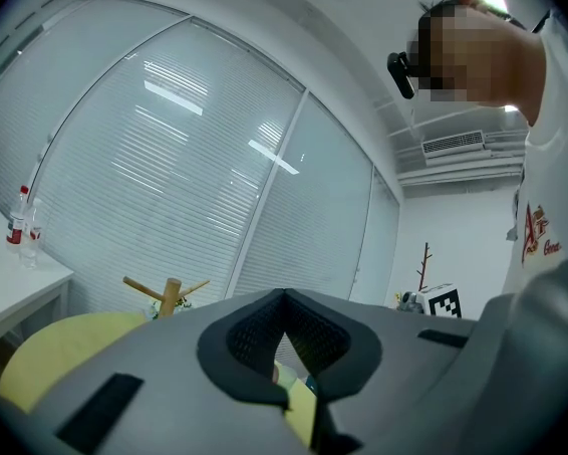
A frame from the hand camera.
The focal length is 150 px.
If you measured from the camera, would the point at column 147, row 187 or the point at column 249, row 118 be closer? Answer in a sentence.
The point at column 147, row 187 is nearer the lens.
What is the distance between the camera and the point at column 183, row 92? Measure in centimetres. Answer in a sentence.
Its depth is about 50 centimetres.
What is the depth value of the point at column 417, row 154? Measure in centimetres. Tell me briefly.
Close to 181 centimetres.
Give the depth of the point at column 368, row 263 relative to the camera. Measure in centimetres. Answer in a sentence.
The depth is 142 centimetres.
Length of the straight line joining the point at column 249, row 118 and the point at column 240, row 253? Measure in centimetres. Tell me briefly.
74 centimetres or so.
What's the distance from my viewpoint to the point at column 347, row 220? Measure in centimetres. Answer in a sentence.
It's 119 centimetres away.
camera to the point at column 240, row 253 distance pls
Measure in centimetres. Answer in a sentence.
The depth is 71 centimetres.
